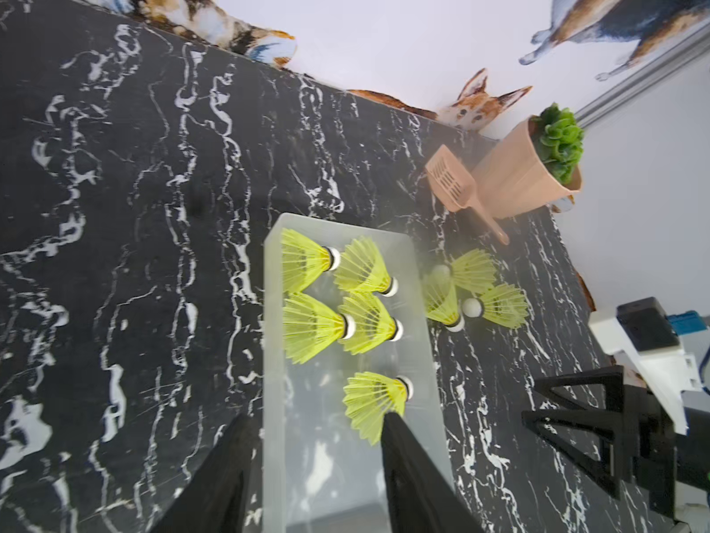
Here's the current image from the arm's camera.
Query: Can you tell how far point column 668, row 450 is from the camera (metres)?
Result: 0.254 metres from the camera.
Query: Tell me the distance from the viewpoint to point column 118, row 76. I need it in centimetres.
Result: Close to 29.2 centimetres.
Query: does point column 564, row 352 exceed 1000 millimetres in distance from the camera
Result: no
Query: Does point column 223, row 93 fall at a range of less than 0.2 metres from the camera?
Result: no
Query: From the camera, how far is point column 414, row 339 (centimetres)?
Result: I'd say 35.4 centimetres.
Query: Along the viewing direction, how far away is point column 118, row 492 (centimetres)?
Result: Maybe 20.3 centimetres.
